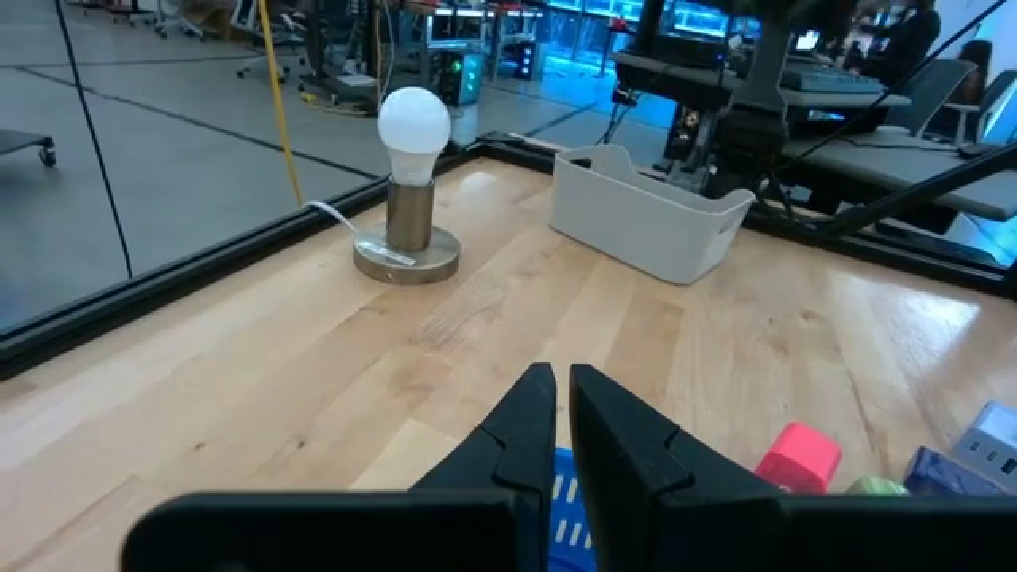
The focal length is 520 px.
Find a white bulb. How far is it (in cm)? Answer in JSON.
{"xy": [415, 126], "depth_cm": 40.4}
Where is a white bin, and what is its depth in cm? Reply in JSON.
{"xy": [665, 229], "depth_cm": 50.2}
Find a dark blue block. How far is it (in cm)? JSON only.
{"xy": [938, 477], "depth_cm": 31.1}
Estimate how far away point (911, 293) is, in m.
0.603
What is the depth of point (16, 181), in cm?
226.8
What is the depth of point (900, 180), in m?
0.814
